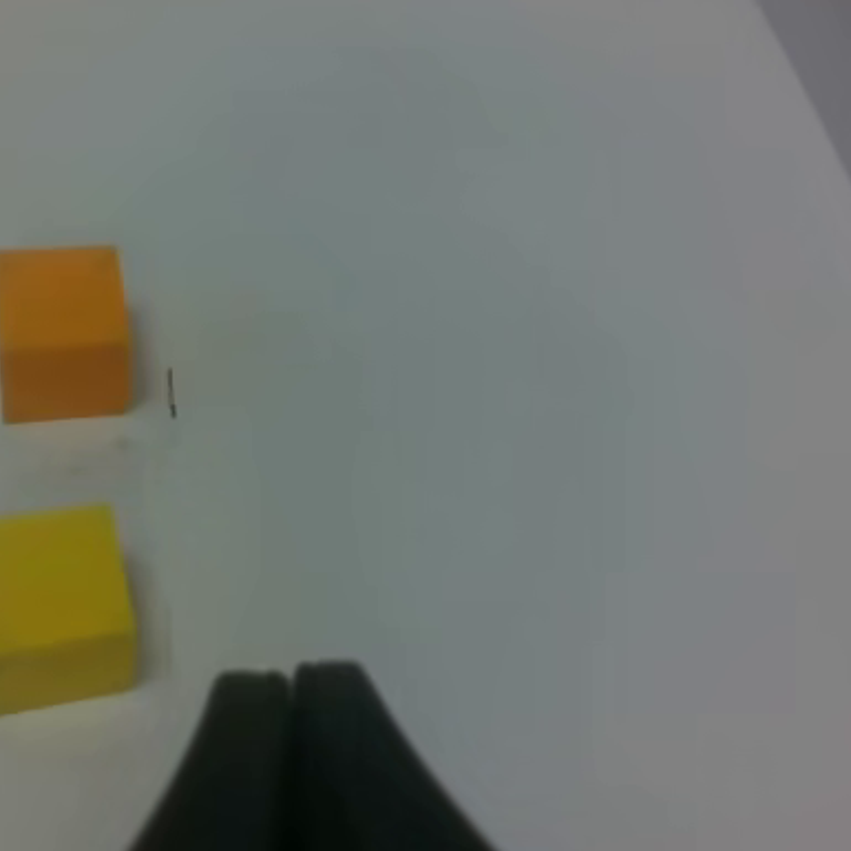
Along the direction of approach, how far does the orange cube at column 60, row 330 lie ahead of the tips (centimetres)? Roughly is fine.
29 cm

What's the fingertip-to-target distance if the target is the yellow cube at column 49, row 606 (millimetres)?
247 mm

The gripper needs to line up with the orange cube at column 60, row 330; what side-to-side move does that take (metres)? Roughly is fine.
0.05 m left

